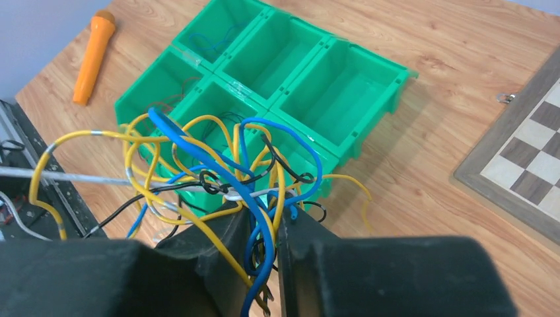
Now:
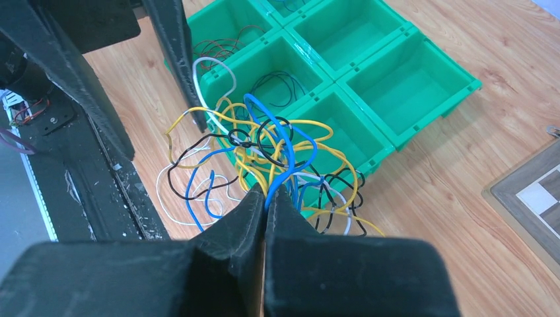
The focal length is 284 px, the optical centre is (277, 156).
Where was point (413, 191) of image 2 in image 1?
[379, 196]
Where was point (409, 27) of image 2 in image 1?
[327, 39]
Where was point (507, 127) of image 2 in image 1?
[457, 106]
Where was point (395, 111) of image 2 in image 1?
[344, 121]
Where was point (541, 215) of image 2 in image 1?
[511, 188]
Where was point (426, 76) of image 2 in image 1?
[365, 79]
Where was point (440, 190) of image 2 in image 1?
[406, 188]
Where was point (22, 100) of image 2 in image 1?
[2, 201]
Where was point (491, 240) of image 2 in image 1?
[472, 227]
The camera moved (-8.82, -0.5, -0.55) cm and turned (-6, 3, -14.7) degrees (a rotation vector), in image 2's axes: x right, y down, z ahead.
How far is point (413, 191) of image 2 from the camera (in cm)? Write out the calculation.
In image 1: (379, 196)
Lens distortion: small
Without the rotation = (379, 196) rotated by (6, -3, 14.7) degrees = (352, 188)
Disparity in x = 352 − 413 = -61 px
Pixels from centre = 352 − 277 = 75 px
Depth = (focal length × move right − pixels from centre × move ahead) / disparity = (284 × (-8.82) − 75 × (-0.55)) / (-61) = (-2504.88 − (-41.25)) / (-61) = -2463.63 / (-61) = 40.4 cm
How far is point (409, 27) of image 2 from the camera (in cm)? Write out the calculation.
In image 1: (327, 39)
Lens distortion: small
Without the rotation = (327, 39) rotated by (6, -3, 14.7) degrees = (347, 20)
Disparity in x = 347 − 409 = -62 px
Pixels from centre = 347 − 277 = 70 px
Depth = (focal length × move right − pixels from centre × move ahead) / disparity = (284 × (-8.82) − 70 × (-0.55)) / (-62) = (-2504.88 − (-38.5)) / (-62) = -2466.38 / (-62) = 39.8 cm
